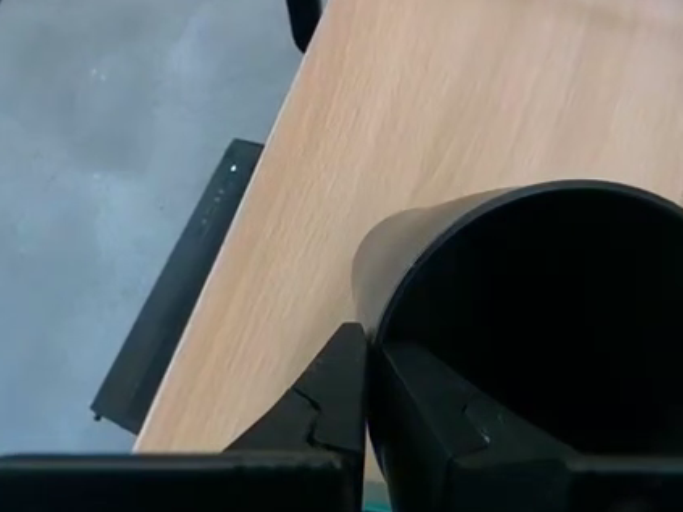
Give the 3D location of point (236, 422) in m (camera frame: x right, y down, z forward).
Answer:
(-0.046, 0.073, 0.228)

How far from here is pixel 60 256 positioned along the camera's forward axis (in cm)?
124.9

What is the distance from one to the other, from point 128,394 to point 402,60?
0.632m

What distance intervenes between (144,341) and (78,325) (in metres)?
0.576

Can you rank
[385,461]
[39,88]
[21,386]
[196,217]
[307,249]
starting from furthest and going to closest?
1. [39,88]
2. [21,386]
3. [196,217]
4. [307,249]
5. [385,461]

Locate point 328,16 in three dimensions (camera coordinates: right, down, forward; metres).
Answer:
(-0.007, -0.123, 0.269)

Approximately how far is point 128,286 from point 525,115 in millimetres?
1144

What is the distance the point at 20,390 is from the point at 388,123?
1254mm

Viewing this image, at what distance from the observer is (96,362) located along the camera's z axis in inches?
46.60

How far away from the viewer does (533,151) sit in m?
0.252

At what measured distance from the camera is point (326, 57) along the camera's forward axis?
0.867 ft

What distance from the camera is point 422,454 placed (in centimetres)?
7.0

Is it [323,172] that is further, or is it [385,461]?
[323,172]

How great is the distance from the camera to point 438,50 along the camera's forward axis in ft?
0.867

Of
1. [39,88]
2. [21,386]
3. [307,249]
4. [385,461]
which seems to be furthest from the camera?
[39,88]

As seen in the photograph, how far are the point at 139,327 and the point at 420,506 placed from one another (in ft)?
2.440

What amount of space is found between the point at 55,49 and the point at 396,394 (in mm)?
1636

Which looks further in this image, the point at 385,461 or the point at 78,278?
the point at 78,278

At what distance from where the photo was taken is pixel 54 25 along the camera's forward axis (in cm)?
141.2

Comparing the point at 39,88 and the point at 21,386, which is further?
the point at 39,88

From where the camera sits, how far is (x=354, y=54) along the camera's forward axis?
26.5 centimetres

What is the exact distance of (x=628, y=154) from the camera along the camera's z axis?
0.250 meters

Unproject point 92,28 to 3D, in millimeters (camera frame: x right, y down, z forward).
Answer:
(-678, -620, 1401)
